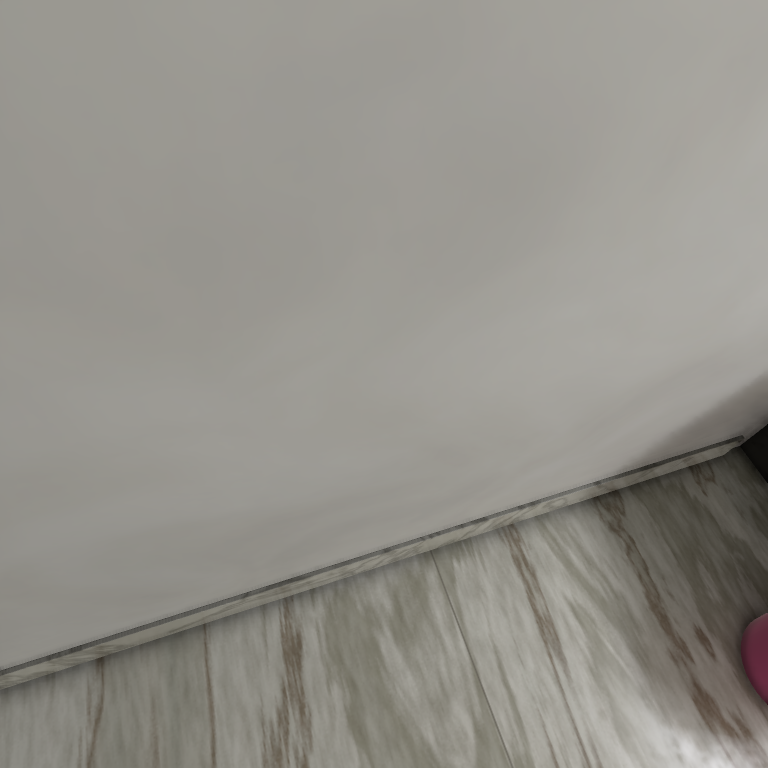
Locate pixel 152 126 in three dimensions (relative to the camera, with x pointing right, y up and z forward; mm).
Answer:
(-124, 138, 300)

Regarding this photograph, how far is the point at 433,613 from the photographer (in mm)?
1140

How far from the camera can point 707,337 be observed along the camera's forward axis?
77.6cm

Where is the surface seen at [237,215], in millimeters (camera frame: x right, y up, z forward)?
(-95, 109, 363)

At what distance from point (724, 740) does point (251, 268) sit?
4.033 feet

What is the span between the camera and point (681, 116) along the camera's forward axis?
1.373 ft

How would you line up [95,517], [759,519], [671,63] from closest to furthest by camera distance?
[671,63] < [95,517] < [759,519]

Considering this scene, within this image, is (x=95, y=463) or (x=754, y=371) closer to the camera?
(x=95, y=463)

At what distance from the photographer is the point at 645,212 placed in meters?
0.50

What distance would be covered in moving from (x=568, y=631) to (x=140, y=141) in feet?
3.81

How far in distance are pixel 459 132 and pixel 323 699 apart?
3.369ft

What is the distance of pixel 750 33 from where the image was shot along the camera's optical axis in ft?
1.24

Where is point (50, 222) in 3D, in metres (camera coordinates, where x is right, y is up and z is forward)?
(-0.194, 0.094, 0.325)

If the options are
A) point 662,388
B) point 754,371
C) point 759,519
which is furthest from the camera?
point 759,519

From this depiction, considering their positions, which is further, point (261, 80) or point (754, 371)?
point (754, 371)

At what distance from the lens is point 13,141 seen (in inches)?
11.16

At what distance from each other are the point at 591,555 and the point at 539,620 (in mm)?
192

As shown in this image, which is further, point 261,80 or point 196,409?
point 196,409

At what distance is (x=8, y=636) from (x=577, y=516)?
109.6cm

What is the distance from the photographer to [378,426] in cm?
67.3

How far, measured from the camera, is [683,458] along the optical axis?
1.27 meters

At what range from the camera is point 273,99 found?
30.9 cm

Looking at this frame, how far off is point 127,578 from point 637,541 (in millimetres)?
1037
